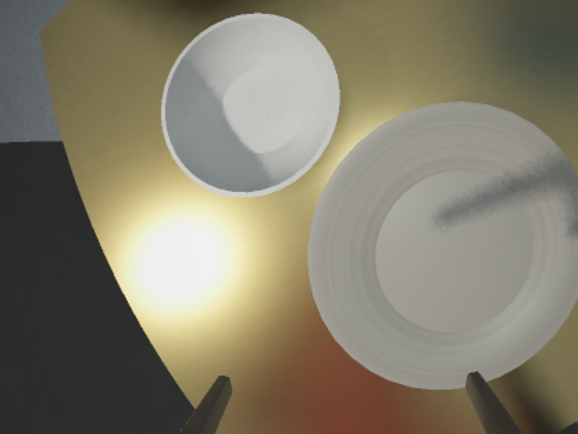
From the camera's viewpoint, the closer of the plate at (449, 245) and the spot at pixel (146, 152) is the plate at (449, 245).
The distance between the lens and the bowl at (250, 105) is 229 mm.
Measured from the camera, the spot at pixel (182, 143) is 215 mm away.
The image puts the spot at pixel (434, 248) at a depth of 219 mm.
